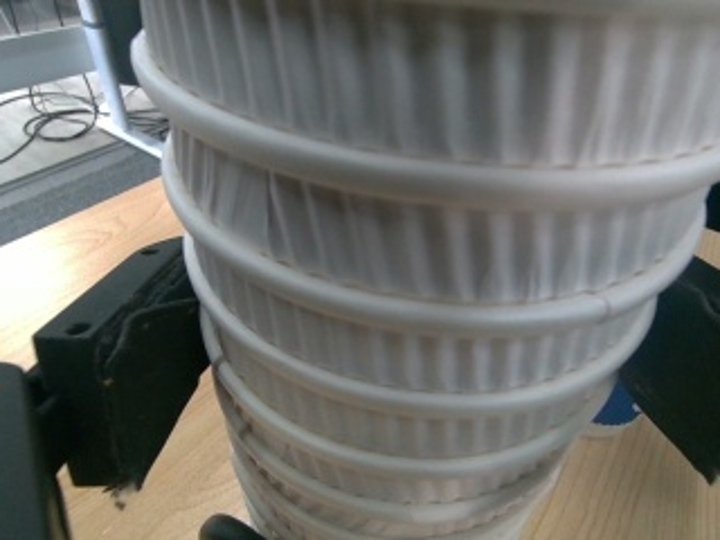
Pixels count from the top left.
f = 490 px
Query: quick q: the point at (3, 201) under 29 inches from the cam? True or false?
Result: false
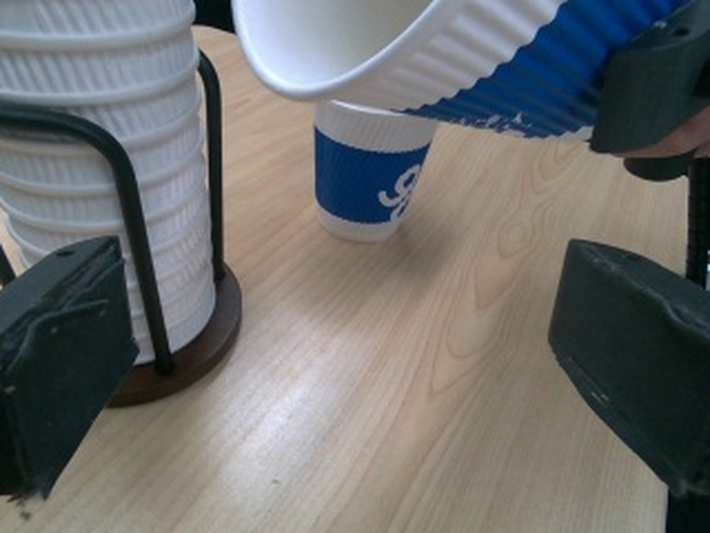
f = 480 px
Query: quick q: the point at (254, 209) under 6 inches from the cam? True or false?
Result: false
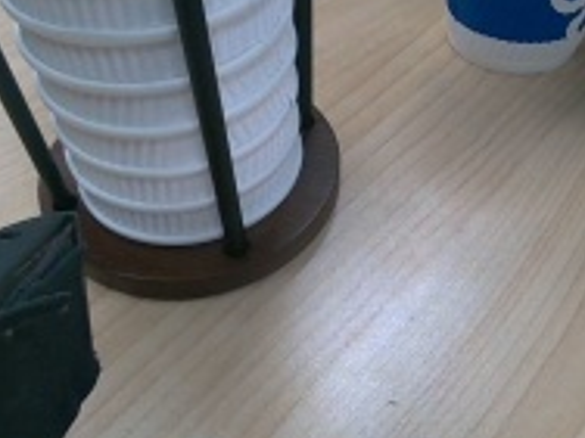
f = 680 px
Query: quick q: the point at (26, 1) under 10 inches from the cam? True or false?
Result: true
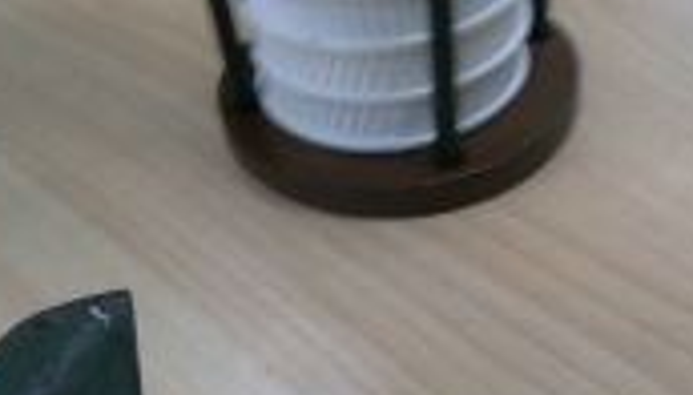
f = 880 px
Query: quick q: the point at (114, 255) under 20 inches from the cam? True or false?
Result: true
